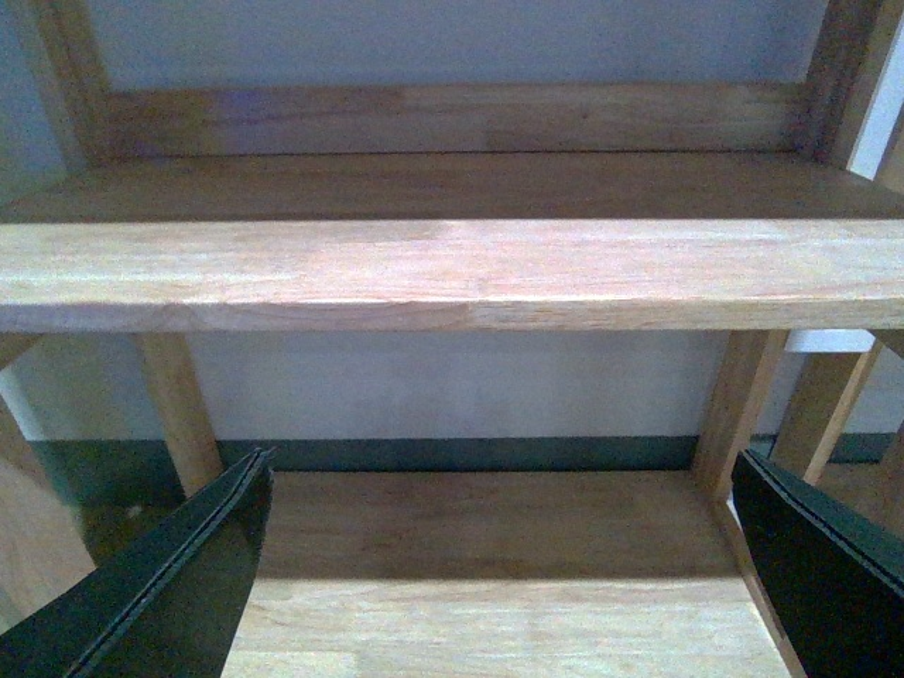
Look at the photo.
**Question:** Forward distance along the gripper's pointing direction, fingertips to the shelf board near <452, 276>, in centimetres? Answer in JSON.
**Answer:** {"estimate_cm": 19.2}

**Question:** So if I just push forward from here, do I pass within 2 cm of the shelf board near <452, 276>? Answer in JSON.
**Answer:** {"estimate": false}

